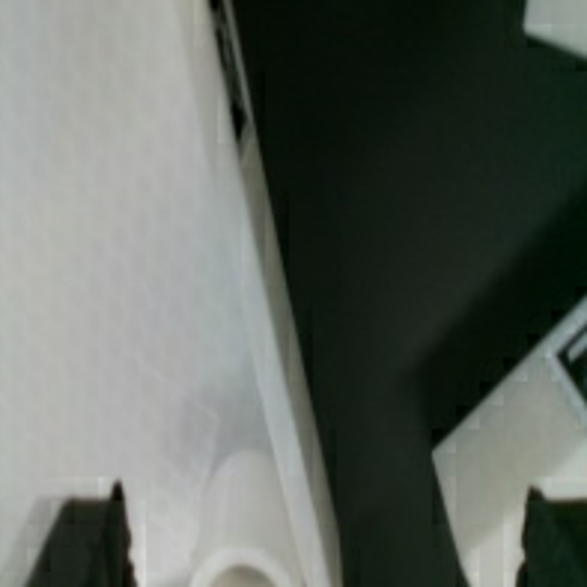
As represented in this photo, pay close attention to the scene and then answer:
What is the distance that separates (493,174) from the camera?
0.439 ft

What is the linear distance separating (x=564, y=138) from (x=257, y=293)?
0.090 m

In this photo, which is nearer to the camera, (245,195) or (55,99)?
(245,195)

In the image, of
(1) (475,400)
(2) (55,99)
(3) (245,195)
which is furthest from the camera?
(1) (475,400)

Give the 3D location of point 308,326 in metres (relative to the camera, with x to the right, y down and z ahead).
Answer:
(0.005, 0.006, 0.145)

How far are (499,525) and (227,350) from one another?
0.080 m

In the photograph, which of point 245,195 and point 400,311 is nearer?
point 245,195

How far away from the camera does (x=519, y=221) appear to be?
13.7 cm

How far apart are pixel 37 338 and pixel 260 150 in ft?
0.247

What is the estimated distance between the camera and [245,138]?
119mm

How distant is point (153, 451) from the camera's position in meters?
0.151

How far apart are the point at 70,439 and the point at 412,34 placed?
0.409ft

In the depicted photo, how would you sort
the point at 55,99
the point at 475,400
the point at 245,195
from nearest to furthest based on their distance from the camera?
the point at 245,195
the point at 55,99
the point at 475,400

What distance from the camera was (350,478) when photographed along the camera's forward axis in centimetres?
15.7

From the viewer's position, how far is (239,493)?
0.140 metres

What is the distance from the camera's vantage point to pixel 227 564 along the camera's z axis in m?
0.129

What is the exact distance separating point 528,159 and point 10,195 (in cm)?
14.7

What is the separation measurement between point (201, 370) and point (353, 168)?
5.8 cm

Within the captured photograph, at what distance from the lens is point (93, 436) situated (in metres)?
0.151

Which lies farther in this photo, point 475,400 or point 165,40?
point 475,400

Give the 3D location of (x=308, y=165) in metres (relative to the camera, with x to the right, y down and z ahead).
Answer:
(0.004, -0.021, 0.134)

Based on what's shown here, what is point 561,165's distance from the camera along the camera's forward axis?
5.24 inches

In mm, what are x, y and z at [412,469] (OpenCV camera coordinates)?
(39, 33, 155)
